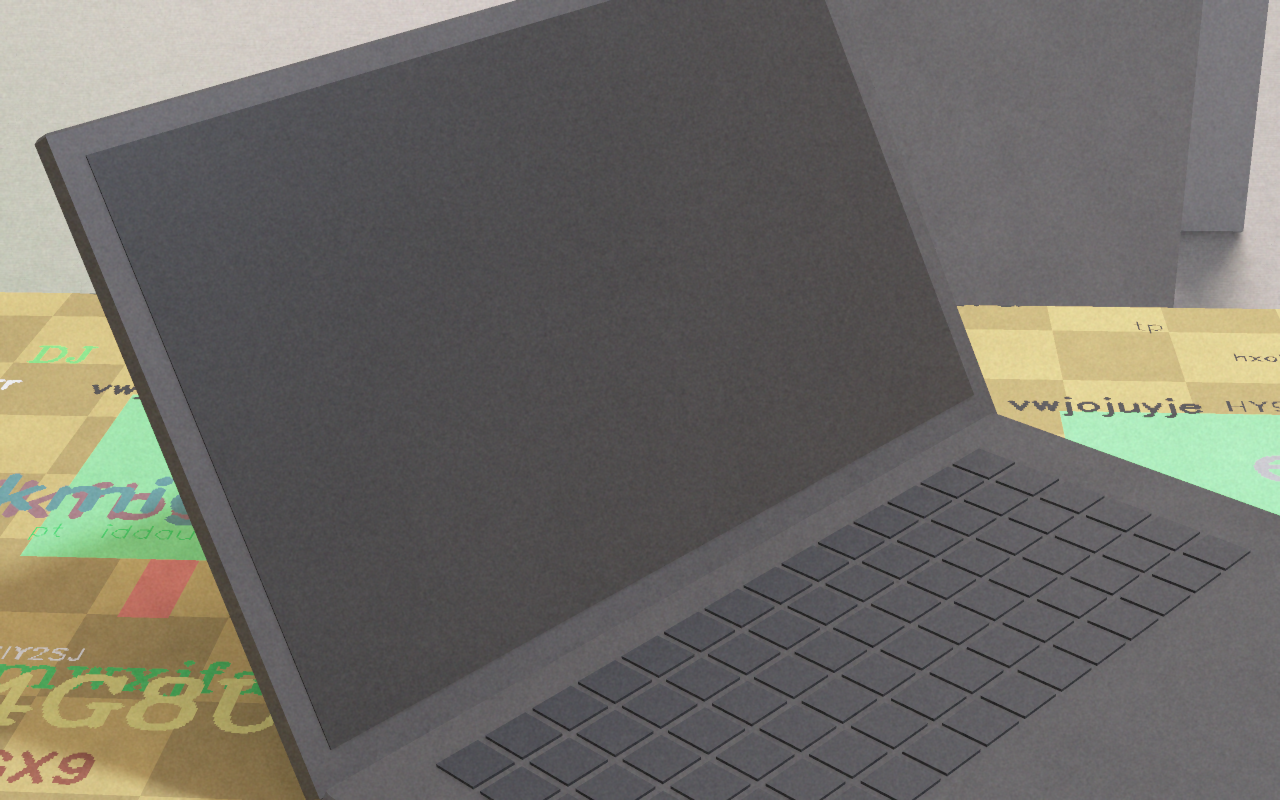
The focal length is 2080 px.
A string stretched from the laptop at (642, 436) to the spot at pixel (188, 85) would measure 3.61 m.
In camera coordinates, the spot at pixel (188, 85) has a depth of 4.12 m.
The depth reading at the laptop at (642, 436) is 0.69 m.
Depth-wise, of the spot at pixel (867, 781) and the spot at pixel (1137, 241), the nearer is the spot at pixel (867, 781).
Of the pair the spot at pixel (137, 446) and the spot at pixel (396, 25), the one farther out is the spot at pixel (396, 25).
